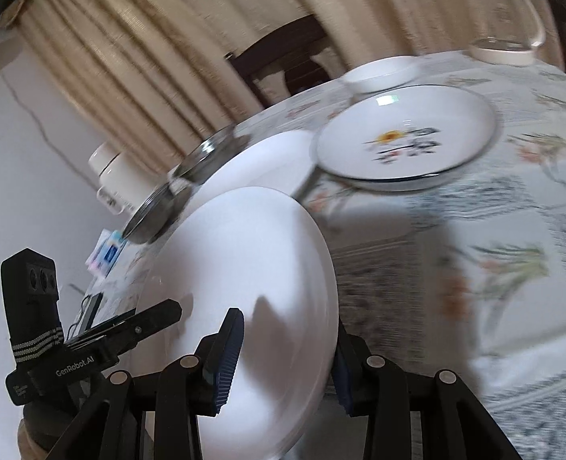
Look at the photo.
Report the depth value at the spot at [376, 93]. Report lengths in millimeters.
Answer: 250
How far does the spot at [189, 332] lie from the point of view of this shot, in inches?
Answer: 7
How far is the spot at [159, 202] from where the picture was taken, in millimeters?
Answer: 377
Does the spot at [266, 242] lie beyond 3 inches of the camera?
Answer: yes
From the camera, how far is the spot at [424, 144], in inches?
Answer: 7
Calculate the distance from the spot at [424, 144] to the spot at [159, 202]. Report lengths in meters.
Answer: 0.39
